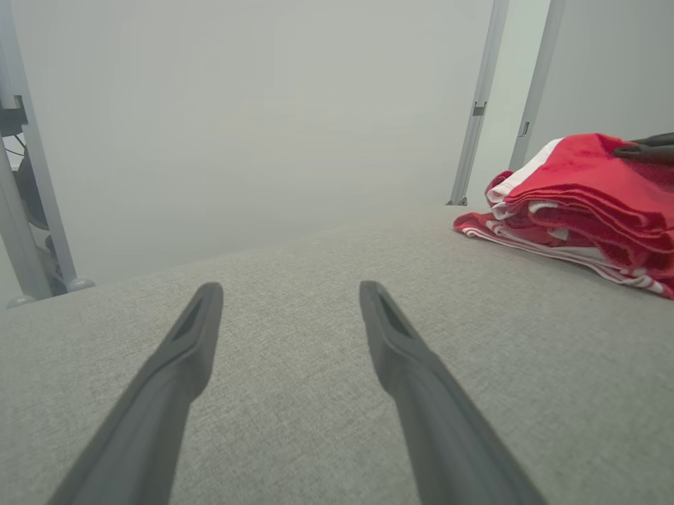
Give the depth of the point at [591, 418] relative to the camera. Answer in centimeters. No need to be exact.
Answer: It's about 16 cm away.
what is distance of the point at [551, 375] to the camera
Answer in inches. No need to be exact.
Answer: I'd estimate 7 in.
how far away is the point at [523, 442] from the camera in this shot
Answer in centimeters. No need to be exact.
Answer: About 15 cm from the camera.
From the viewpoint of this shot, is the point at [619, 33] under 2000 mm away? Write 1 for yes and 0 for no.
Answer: 1
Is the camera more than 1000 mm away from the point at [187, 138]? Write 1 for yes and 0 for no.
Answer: 0
